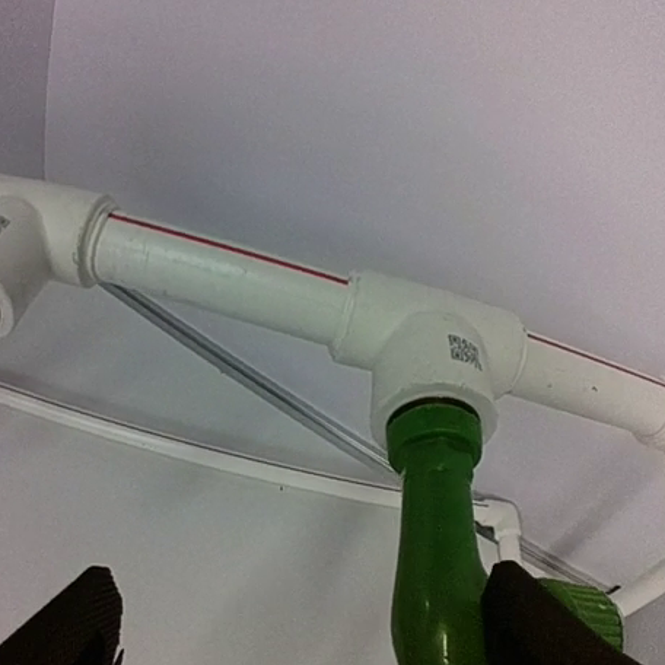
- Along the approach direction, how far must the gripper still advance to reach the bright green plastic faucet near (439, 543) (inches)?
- 0.6in
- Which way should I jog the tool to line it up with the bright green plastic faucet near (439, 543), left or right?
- Right
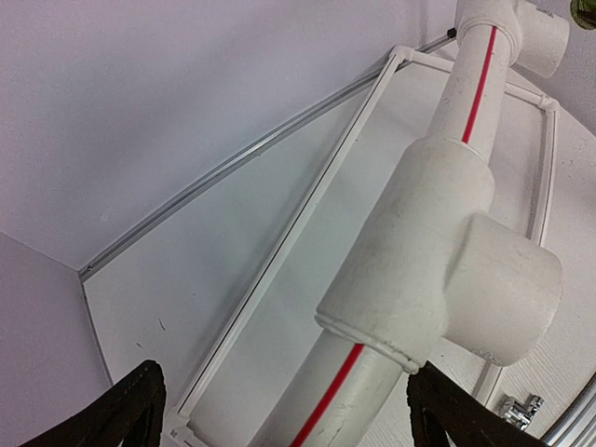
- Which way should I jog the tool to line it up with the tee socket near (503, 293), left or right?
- Right
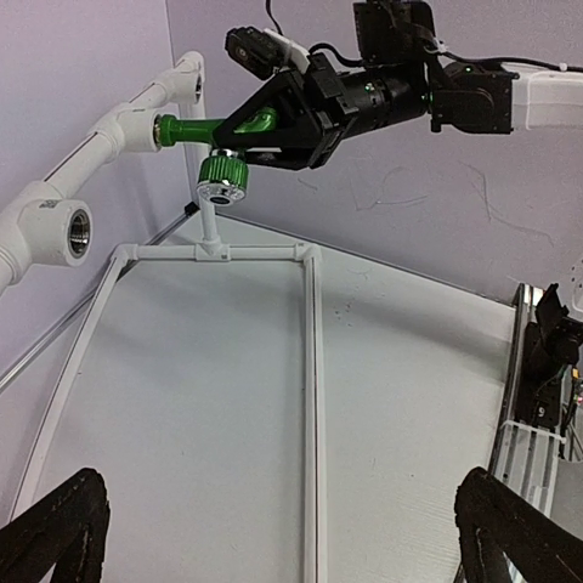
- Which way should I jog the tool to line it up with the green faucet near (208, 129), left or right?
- Left
